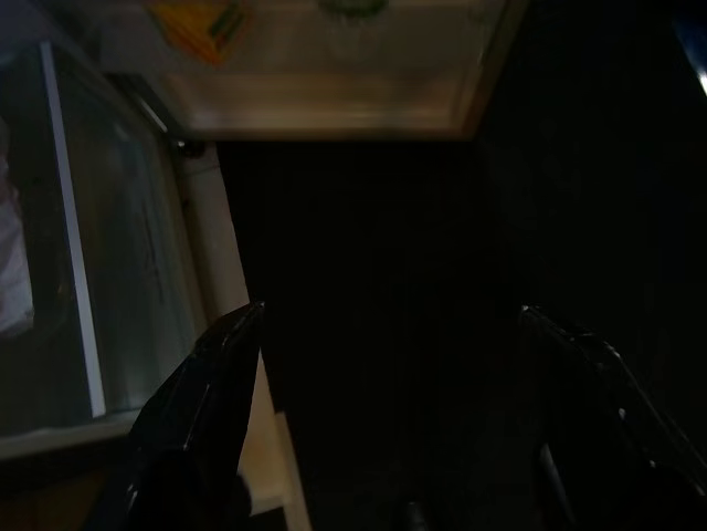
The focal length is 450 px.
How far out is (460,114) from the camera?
24.94 inches

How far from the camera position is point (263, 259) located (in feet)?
2.219

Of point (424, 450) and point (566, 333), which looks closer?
point (566, 333)

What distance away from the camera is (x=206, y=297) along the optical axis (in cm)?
64.4

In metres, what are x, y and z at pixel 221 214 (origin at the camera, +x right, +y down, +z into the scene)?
(-0.209, -0.077, 0.688)

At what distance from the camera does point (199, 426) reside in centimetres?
6.9

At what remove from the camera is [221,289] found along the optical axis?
65.8 cm

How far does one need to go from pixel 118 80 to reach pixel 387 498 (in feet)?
2.029

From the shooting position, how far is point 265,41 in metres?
0.463

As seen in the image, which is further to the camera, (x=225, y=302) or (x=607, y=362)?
(x=225, y=302)

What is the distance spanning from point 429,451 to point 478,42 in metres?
0.504

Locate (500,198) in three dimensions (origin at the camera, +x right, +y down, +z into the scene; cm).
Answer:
(21.2, -9.8, 67.4)

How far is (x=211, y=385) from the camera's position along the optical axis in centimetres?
7.6

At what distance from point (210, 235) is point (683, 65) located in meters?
0.773

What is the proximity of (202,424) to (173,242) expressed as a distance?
0.591 meters

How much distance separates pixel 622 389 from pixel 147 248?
589 millimetres

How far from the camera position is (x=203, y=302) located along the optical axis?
639mm

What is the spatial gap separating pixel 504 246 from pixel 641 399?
24.27 inches

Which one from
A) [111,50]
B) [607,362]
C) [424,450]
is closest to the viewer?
[607,362]

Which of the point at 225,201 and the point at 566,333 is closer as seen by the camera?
the point at 566,333

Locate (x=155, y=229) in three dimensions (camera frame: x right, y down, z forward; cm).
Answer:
(-27.1, -4.6, 59.8)

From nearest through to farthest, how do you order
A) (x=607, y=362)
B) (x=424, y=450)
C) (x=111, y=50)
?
(x=607, y=362) < (x=111, y=50) < (x=424, y=450)

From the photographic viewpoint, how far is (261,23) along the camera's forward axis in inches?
17.29
